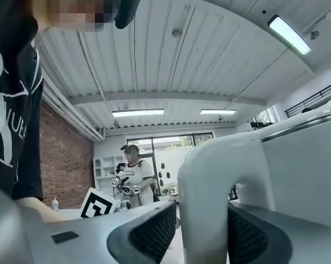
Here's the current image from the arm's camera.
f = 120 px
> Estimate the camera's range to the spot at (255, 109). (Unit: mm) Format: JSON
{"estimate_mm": 3486}
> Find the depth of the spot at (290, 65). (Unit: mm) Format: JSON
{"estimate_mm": 1621}
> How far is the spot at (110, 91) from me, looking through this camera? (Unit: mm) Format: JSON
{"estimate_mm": 2616}
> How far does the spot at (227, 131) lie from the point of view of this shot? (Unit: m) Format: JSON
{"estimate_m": 4.433}
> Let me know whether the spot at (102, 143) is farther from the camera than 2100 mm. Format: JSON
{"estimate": true}
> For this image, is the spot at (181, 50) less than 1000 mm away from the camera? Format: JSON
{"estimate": false}
